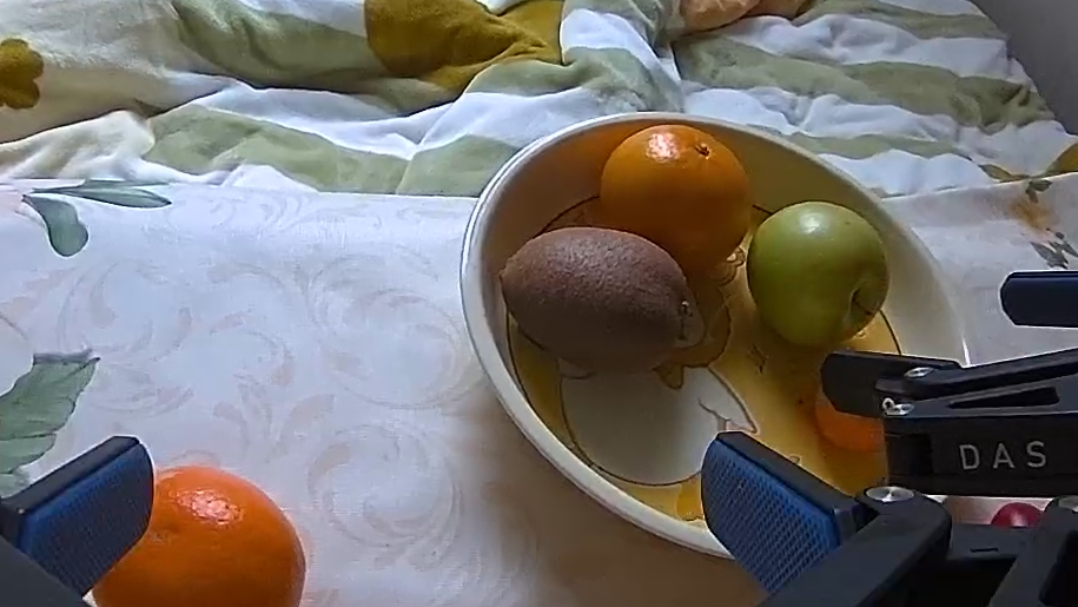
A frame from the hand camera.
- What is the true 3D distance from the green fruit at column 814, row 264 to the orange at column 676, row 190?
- 5.6 centimetres.
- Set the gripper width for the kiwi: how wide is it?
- 6.1 centimetres.
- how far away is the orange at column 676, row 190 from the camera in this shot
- 30.6 centimetres.
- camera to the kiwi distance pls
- 27.2 centimetres.
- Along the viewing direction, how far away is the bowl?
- 27.9 centimetres.
